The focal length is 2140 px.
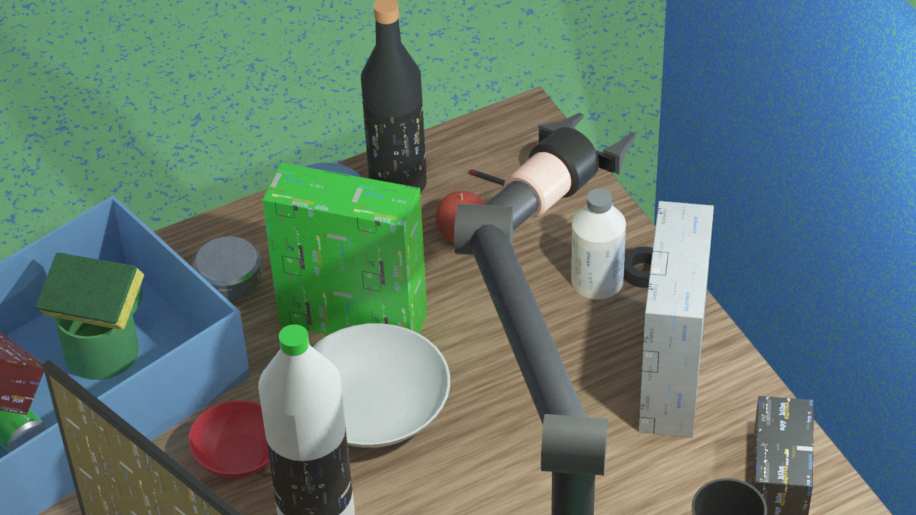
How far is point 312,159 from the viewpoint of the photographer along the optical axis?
3.807 metres

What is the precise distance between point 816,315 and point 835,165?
280 millimetres

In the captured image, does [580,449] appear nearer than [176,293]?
Yes

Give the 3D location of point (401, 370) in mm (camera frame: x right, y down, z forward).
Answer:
(-68, 137, 2585)

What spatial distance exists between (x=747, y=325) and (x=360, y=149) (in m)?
0.970

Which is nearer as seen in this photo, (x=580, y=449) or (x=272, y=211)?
(x=580, y=449)

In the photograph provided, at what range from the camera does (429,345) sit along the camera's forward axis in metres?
2.566

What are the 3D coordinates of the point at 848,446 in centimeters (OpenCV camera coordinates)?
(53.8, 26.1, 295.3)

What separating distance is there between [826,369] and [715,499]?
600 mm

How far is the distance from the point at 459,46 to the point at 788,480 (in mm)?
1783

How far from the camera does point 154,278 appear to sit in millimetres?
2672

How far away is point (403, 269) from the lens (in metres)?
2.511

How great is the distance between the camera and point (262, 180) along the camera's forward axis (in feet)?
12.384

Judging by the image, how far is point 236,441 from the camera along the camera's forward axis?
8.285 feet

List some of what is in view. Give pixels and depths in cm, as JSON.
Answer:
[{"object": "can", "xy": [230, 266], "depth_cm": 267.7}, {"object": "box", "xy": [344, 250], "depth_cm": 251.6}]

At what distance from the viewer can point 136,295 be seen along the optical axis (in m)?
2.540

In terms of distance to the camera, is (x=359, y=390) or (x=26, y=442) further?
(x=359, y=390)

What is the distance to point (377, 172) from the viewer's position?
9.086ft
